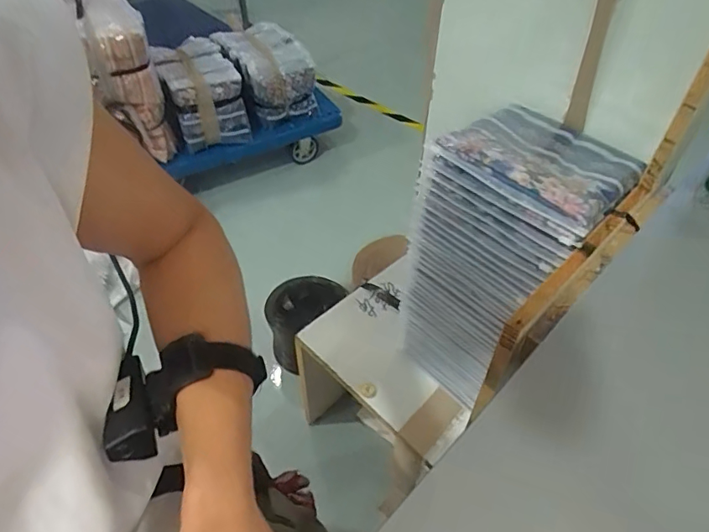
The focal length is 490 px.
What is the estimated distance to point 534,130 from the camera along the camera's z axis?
0.60 m

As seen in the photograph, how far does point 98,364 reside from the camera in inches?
12.14

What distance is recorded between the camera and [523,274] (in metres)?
0.55

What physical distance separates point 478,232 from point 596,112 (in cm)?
21.2

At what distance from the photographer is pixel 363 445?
3.435ft

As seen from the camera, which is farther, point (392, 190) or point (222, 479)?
point (392, 190)

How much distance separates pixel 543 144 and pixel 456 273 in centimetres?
18.4

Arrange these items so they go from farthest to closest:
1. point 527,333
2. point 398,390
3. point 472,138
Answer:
point 398,390 > point 472,138 > point 527,333

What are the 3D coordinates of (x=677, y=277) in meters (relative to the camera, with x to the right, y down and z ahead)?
(0.315, 0.011, 0.483)

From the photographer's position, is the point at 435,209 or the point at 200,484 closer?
the point at 200,484

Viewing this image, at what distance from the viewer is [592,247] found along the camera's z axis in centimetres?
49.3

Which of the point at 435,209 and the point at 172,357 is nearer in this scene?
the point at 172,357

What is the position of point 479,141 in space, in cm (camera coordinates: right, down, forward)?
(14.1, -14.0, 55.7)

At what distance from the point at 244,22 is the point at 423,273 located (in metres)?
1.67

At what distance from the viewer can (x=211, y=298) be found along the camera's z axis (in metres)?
0.37

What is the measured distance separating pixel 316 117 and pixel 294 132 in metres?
0.09

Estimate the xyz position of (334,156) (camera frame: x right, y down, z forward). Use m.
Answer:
(-0.068, -0.369, 1.665)

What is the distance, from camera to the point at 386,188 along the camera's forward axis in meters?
1.53

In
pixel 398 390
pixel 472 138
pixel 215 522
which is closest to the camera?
pixel 215 522

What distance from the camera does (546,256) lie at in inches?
20.23

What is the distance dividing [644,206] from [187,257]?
0.50 meters

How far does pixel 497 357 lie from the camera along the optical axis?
1.540ft
